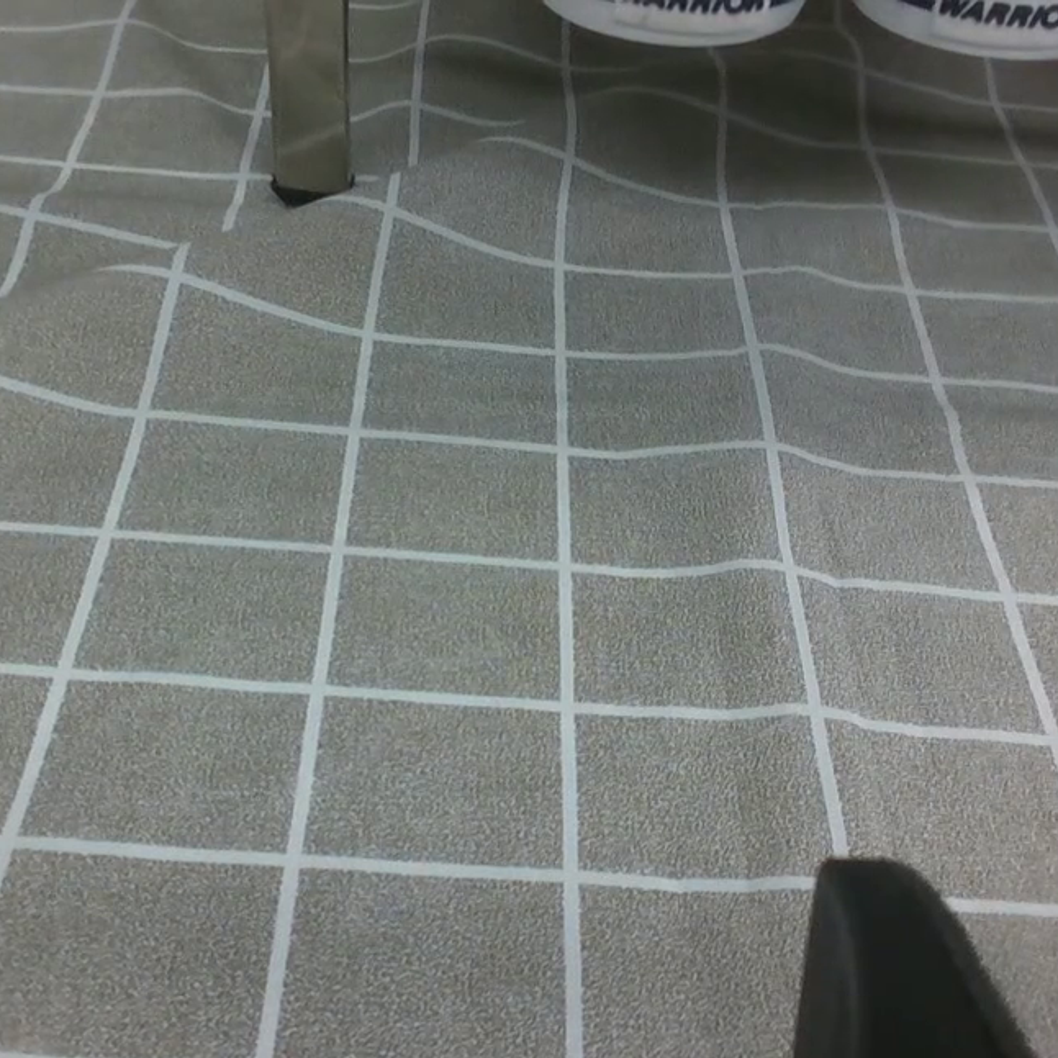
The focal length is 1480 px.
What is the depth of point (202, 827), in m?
0.257
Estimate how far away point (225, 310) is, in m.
0.355
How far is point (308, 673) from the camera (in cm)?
28.2
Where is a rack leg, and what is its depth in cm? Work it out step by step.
Position in the image: (311, 100)
Opposite edges: (269, 103), (349, 101)
Size in the image = √((349 − 269)² + (103 − 101)²) = 80 px
Actual size ≈ 2.1 cm
Depth = focal length × actual size / size in the image = 1480 × 2.1 / 80 = 38.9 cm
